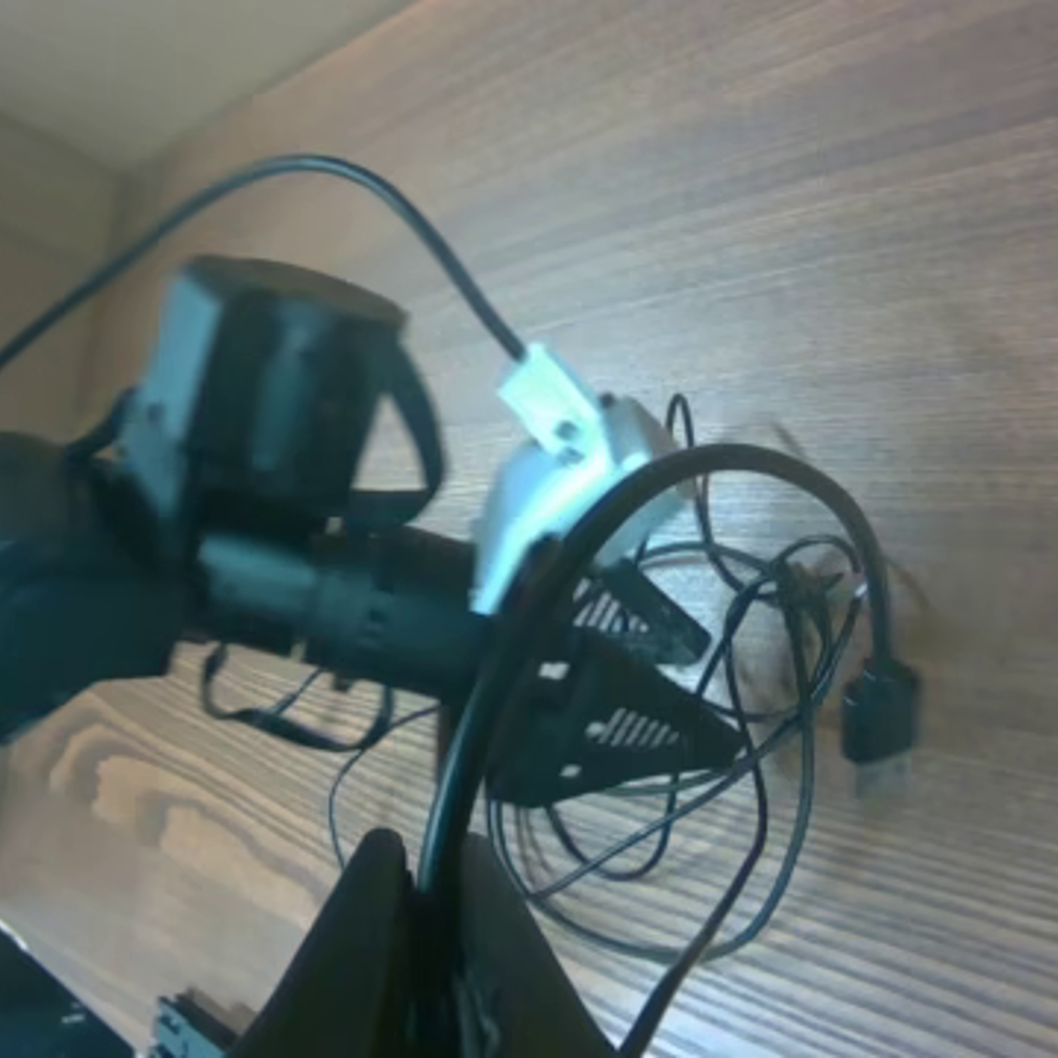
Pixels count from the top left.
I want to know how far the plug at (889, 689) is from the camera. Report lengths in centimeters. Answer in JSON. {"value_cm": 35.5}
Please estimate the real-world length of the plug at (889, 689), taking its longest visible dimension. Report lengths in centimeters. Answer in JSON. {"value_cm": 4.7}
